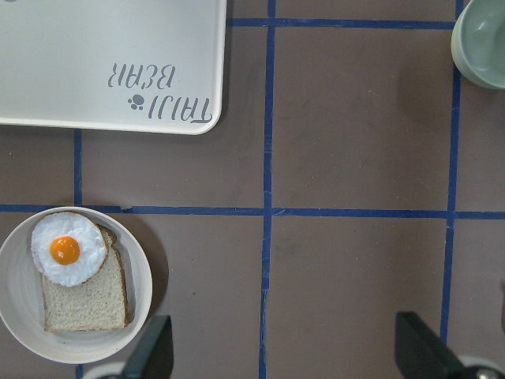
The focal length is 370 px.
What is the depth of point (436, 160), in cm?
46.8
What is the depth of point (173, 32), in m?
0.457
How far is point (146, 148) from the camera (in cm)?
46.8
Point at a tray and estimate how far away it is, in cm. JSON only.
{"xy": [113, 65], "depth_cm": 46.0}
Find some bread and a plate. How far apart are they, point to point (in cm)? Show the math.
Bread: pixel (90, 305), depth ≈ 46.4 cm
Plate: pixel (21, 305), depth ≈ 47.0 cm
Gap across the image ≈ 9.2 cm
Depth gap = 47.0 − 46.4 = 0.6 cm
Distance = √(gap across the image² + depth gap²) = √(9.2² + 0.6²) = 9.2 cm
